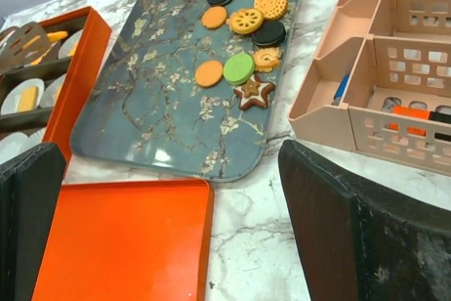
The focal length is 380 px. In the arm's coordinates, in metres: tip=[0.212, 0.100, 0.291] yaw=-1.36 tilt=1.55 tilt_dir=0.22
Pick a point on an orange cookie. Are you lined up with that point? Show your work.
Orange cookie: at (208, 75)
Going straight down, the gripper lands at: (311, 294)
Error right in the image ≈ -0.076 m
Error up in the image ≈ 0.282 m
Image right, in the arm's axes = (cos(yaw), sin(yaw)) = (cos(-1.36), sin(-1.36)) = (0.209, -0.978)
Image up, in the arm's axes = (-sin(yaw), cos(yaw)) = (0.978, 0.209)
Move = error right × image right + error up × image up = -0.076 × (0.209, -0.978) + 0.282 × (0.978, 0.209) = (0.260, 0.133) m
Goal = tip + move = (0.212, 0.100) + (0.260, 0.133) = (0.472, 0.233) m
Distance to move = √(0.260² + 0.133²) = 0.292 m
Lined up (within 0.02 m)? 0.292 ≥ 0.02, so no
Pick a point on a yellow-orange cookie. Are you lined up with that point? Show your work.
Yellow-orange cookie: at (270, 0)
Going straight down, the gripper lands at: (311, 294)
Error right in the image ≈ 0.032 m, after correcting for the viewing angle (in raw pixels, the point is left of the landing spot)
Error up in the image ≈ 0.369 m
Image right, in the arm's axes = (cos(yaw), sin(yaw)) = (cos(-1.36), sin(-1.36)) = (0.209, -0.978)
Image up, in the arm's axes = (-sin(yaw), cos(yaw)) = (0.978, 0.209)
Move = error right × image right + error up × image up = 0.032 × (0.209, -0.978) + 0.369 × (0.978, 0.209) = (0.368, 0.046) m
Goal = tip + move = (0.212, 0.100) + (0.368, 0.046) = (0.580, 0.146) m
Distance to move = √(0.368² + 0.046²) = 0.371 m
Lined up (within 0.02 m)? 0.371 ≥ 0.02, so no
